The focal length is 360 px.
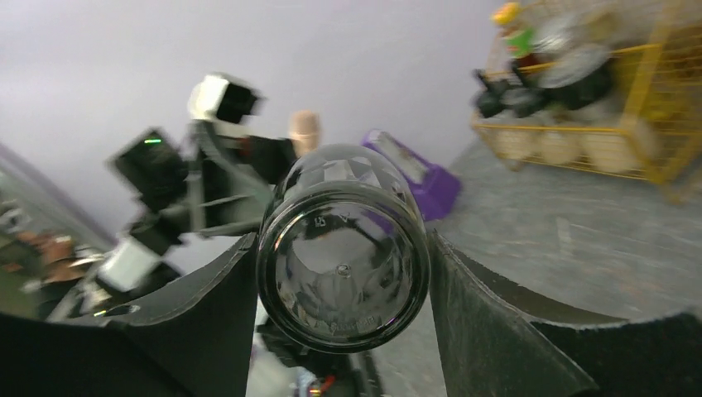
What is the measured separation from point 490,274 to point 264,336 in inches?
19.35

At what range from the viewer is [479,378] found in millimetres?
83

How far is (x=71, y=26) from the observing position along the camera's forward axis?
2.183 ft

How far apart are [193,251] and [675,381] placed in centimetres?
89.0

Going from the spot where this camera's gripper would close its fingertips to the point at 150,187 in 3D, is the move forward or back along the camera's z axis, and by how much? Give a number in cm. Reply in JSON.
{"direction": "forward", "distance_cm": 21.1}

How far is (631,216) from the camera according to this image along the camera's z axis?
39.7 centimetres

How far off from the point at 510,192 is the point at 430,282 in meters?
0.51

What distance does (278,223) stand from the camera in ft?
0.43

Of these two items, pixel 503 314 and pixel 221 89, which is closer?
pixel 503 314

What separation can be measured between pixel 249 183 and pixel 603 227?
40.0cm

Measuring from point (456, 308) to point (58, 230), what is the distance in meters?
0.91

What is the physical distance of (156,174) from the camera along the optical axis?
0.36 m

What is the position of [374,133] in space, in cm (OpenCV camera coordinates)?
(4.7, -12.1, 65.9)

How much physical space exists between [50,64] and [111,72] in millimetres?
106

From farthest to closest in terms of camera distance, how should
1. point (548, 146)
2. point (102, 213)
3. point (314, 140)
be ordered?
point (102, 213)
point (314, 140)
point (548, 146)

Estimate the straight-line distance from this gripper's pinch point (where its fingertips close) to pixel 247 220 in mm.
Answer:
155

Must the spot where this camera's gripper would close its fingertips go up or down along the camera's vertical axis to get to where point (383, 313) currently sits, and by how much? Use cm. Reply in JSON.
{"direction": "down", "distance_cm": 2.5}

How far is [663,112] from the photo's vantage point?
379mm

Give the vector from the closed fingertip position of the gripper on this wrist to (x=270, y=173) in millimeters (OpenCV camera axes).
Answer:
(-79, -44, 215)

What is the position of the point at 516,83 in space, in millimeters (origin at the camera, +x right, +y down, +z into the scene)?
(211, -146, 448)

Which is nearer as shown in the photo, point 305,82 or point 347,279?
point 347,279

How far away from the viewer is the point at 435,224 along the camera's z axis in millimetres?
675

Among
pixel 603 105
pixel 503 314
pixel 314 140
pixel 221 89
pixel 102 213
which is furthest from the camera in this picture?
pixel 102 213

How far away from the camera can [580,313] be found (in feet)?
0.22

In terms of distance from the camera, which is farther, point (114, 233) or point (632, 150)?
point (114, 233)

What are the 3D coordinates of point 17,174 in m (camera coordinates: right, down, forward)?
(-0.671, -0.051, 0.718)

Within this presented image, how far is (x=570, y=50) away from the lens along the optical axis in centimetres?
38.4
